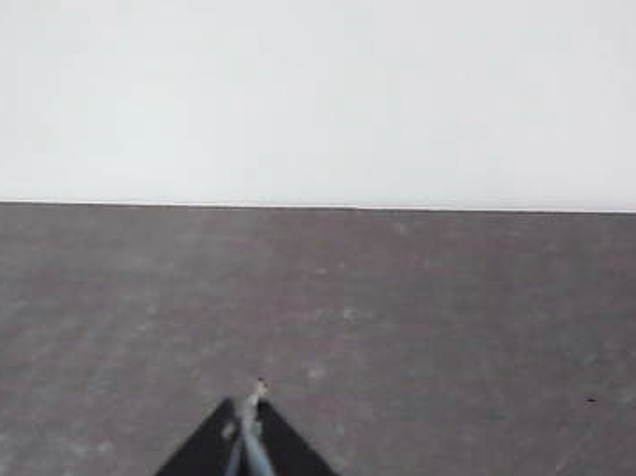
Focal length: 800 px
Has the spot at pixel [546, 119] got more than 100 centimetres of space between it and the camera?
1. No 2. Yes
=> 1.
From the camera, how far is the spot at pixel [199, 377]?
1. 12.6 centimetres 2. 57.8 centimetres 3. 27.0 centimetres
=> 2.
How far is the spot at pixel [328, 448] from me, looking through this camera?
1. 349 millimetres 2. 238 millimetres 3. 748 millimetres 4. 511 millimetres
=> 4.
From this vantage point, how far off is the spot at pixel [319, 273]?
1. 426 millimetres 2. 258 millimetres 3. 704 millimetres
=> 3.
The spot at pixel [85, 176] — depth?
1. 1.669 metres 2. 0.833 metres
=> 2.
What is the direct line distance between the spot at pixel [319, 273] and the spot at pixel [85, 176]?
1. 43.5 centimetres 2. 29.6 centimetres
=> 2.
